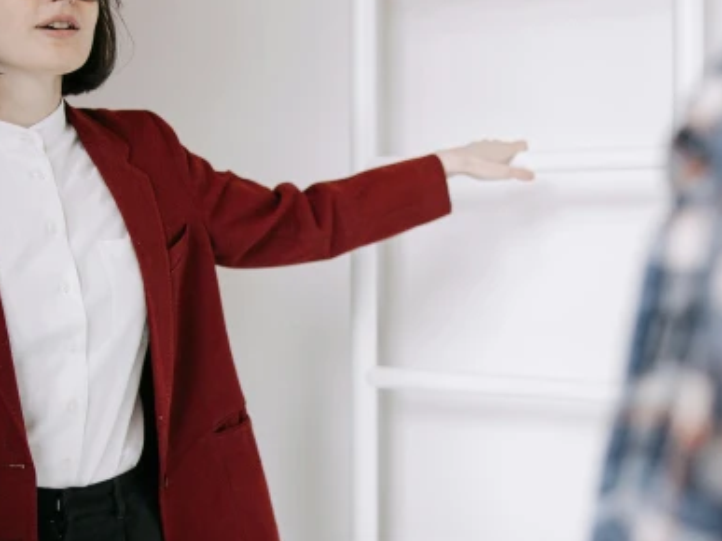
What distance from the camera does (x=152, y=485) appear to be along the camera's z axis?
1465 mm

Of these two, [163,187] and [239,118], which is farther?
[239,118]

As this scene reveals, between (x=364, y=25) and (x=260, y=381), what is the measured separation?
673 mm

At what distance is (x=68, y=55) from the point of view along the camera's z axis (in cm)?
144

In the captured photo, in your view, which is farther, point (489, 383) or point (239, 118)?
point (239, 118)

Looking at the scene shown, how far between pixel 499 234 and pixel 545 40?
30cm

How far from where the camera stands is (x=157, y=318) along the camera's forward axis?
1402 mm

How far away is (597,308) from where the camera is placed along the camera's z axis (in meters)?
1.53

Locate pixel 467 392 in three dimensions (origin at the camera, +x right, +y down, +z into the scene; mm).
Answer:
(157, 180, 1578)

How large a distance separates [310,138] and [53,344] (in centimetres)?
63

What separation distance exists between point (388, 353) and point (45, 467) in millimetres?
604

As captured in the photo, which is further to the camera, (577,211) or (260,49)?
(260,49)

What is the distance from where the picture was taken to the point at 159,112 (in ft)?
6.66

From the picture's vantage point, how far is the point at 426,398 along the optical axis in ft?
5.62

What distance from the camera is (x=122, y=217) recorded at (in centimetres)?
144

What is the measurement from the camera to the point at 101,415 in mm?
1384

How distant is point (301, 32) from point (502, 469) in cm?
80

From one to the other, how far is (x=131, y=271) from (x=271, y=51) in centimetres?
60

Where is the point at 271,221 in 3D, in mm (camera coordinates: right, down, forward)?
(-123, -69, 1498)

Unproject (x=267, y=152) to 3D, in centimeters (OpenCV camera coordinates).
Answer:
(-16, -21, 188)

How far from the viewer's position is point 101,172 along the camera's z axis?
1448 millimetres
